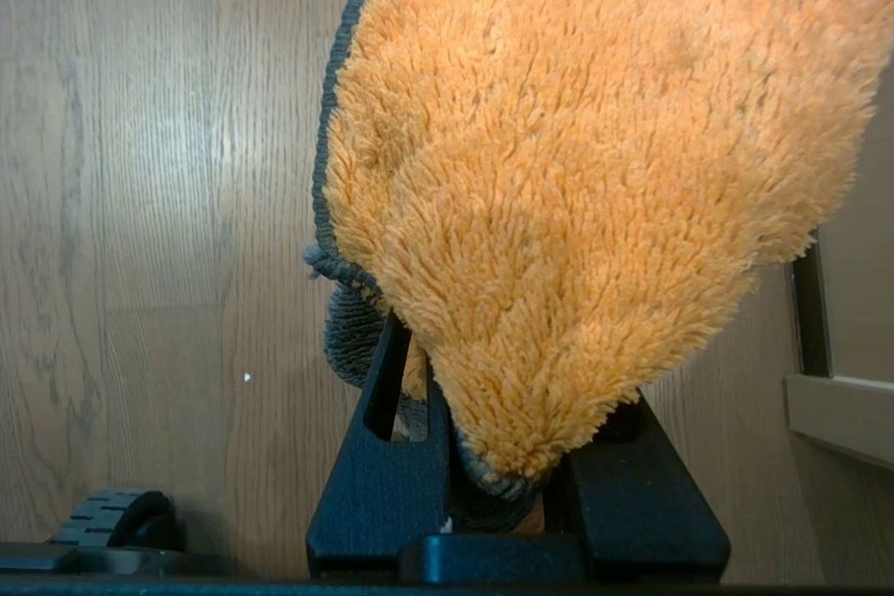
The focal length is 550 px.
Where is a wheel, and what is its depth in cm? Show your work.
Pixel: (126, 517)
Edge pixels: (70, 516), (178, 521)
Size in the image = sqrt((178 - 70)**2 + (521 - 516)**2) = 108 px
Real size ~ 10.6 cm
Depth = focal length * real size / size in the image = 550 * 10.6 / 108 = 54.0 cm
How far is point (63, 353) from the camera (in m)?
0.62
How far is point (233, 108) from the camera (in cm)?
63.5
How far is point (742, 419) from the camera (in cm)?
59.8
